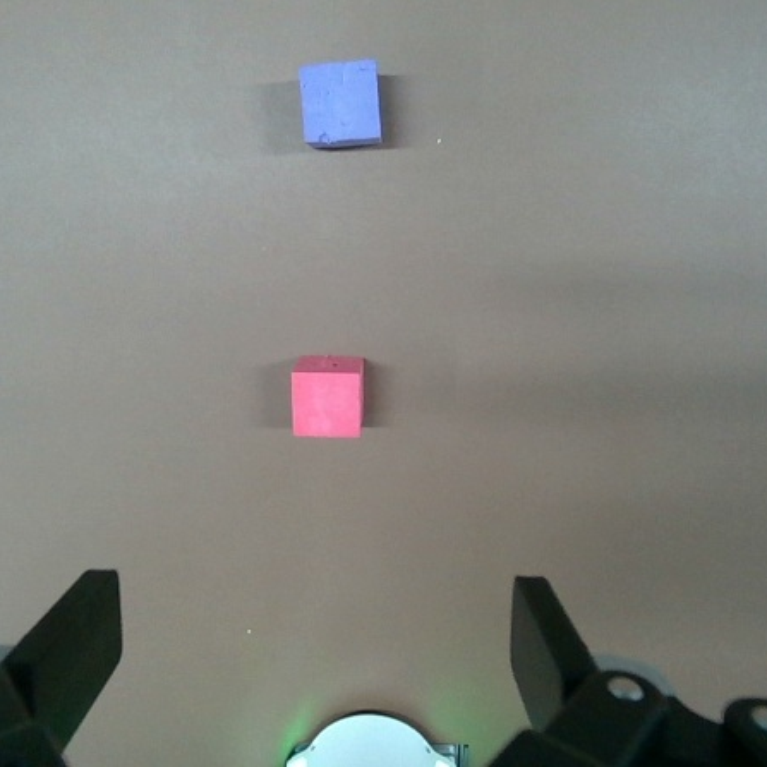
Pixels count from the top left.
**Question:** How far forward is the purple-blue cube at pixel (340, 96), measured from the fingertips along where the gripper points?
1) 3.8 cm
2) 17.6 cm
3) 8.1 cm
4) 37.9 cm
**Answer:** 4

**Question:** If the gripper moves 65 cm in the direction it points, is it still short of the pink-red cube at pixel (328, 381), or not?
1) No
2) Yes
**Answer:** 1

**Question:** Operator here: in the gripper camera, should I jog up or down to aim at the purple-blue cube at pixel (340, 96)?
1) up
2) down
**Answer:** 1

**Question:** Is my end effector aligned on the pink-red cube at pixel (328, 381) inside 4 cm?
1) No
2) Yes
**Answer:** 2

